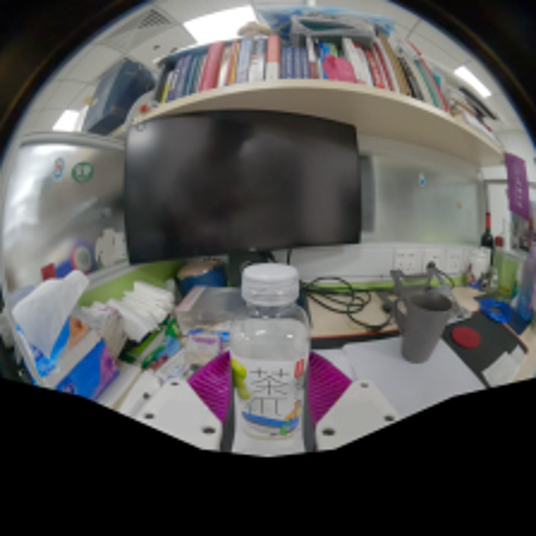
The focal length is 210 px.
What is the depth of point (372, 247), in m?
0.54
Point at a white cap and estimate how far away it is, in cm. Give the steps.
Position in the image: (271, 283)
Edges: (242, 284), (297, 284)
Size in the image = 297 - 242 = 55 px
Physical size ~ 2.8 cm
Distance from the camera = focal length * physical size / size in the image = 210 * 2.8 / 55 = 10.7 cm
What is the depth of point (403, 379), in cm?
22.1
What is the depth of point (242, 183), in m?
0.40
